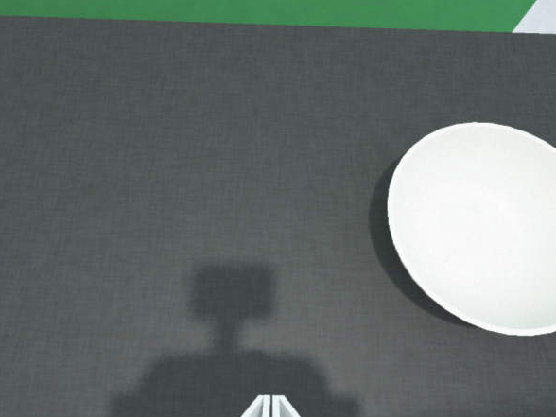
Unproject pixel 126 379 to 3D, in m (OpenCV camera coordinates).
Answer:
(-0.093, 0.105, 0.242)

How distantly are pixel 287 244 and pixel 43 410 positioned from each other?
0.181 meters

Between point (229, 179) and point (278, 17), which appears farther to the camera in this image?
point (278, 17)

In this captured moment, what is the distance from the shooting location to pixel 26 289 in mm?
258

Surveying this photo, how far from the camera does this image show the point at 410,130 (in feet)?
1.029

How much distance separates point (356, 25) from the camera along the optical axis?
0.751 meters

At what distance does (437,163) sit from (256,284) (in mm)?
151

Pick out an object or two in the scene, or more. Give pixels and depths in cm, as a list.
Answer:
- bowl (487, 226): 28.3 cm

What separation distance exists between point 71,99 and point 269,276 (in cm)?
21.1

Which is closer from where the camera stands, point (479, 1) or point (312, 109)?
point (312, 109)

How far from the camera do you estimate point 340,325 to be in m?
0.259

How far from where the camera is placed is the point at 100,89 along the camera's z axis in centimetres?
31.6

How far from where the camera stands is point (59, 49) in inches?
12.95

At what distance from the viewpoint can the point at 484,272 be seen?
0.271 m

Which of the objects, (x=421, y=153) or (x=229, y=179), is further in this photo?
(x=229, y=179)

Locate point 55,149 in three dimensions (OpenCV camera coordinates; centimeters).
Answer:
(-16.8, -4.4, 29.6)

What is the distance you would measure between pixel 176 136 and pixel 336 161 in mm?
124

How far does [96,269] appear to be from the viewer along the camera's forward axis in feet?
0.869
